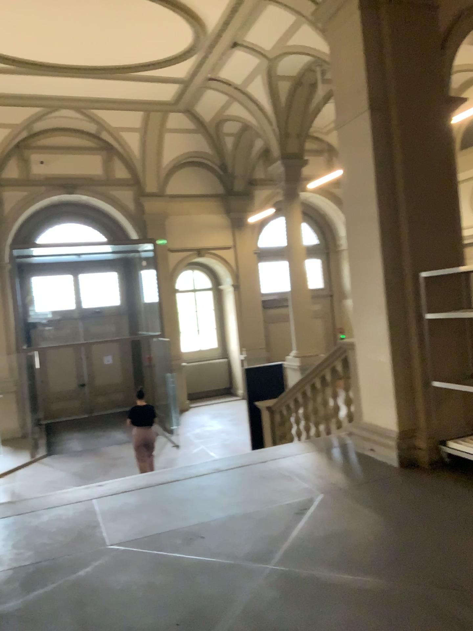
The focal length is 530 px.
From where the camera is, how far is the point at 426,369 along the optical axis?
4680 mm

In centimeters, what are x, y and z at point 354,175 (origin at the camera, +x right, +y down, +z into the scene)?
(106, -125, 480)

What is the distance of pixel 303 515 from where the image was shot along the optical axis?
3.72m

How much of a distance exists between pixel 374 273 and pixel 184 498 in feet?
8.39

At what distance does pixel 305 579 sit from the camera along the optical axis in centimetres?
287

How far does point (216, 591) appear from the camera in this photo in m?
2.82

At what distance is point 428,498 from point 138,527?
2085mm

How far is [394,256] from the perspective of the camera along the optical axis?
4.64 m

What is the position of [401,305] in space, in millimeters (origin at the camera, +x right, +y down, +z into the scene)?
(1435, -70, 4656)

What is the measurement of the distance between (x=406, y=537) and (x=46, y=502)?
2878 millimetres

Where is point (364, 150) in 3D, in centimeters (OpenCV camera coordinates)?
(113, -145, 473)

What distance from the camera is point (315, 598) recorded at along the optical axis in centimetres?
268

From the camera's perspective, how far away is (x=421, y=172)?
4598 mm

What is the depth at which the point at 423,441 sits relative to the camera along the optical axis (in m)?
4.66

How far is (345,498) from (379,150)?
9.63 ft

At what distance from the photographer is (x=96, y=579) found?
3082mm

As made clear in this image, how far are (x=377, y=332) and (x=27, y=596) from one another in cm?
350
